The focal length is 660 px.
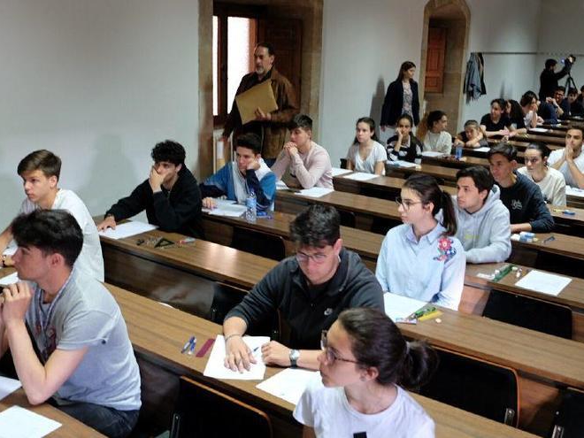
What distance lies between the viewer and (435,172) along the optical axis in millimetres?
7033

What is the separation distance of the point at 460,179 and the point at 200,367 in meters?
2.19

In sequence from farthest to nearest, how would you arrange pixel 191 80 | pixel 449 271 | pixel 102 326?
pixel 191 80 → pixel 449 271 → pixel 102 326

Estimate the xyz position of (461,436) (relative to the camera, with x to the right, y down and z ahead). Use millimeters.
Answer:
(548, 704, 2116)

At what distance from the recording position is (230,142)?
766 centimetres

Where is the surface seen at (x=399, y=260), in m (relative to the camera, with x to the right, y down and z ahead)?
(0.56, 0.22, 3.43)

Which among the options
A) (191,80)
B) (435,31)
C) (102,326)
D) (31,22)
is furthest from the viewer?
(435,31)

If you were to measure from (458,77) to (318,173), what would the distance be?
727 cm

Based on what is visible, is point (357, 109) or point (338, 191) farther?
point (357, 109)

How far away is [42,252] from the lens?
2292 millimetres

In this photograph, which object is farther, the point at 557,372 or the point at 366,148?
the point at 366,148

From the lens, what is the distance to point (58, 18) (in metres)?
5.52

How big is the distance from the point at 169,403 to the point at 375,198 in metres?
3.41

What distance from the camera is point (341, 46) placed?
881 cm

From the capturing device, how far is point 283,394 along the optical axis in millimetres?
2335

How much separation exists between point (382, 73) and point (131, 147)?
4.84m

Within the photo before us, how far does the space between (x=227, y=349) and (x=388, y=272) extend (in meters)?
1.18

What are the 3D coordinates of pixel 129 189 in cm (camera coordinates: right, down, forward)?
(-156, -28, 640)

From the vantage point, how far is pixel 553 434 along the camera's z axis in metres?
2.43

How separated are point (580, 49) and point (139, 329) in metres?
15.7

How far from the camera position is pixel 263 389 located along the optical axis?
2365 mm

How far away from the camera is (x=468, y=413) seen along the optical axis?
2250 mm

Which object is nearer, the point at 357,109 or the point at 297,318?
the point at 297,318
